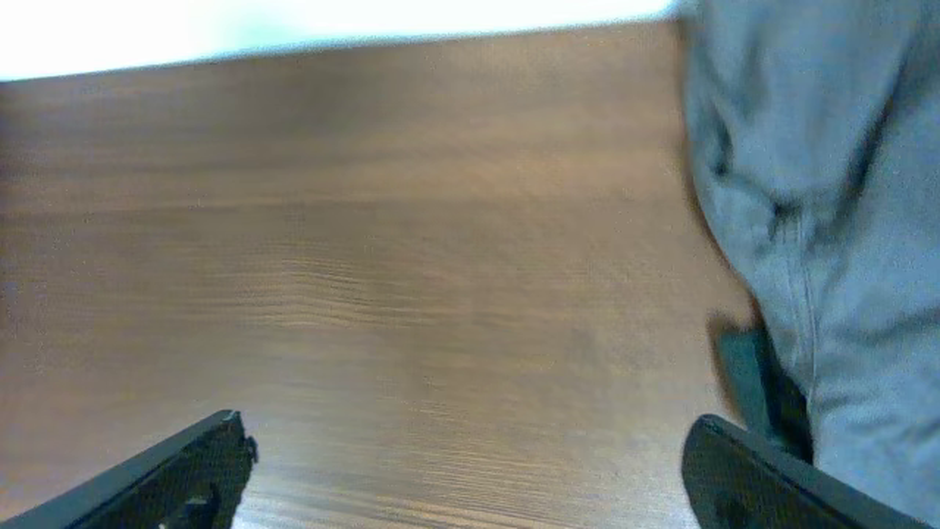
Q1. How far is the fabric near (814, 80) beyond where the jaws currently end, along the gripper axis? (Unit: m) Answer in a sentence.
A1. The along-axis distance from the fingertips to the fabric near (814, 80) works out to 0.247 m.

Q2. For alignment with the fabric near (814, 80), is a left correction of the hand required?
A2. no

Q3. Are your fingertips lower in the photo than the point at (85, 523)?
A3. No.

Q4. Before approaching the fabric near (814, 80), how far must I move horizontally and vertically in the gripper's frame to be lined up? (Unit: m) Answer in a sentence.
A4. To line the gripper up with the fabric near (814, 80) in its own frame, it should move 0.217 m to the right and 0.053 m up.

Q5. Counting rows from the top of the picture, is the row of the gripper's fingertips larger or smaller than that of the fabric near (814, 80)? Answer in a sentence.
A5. The row number is larger for the gripper's fingertips.

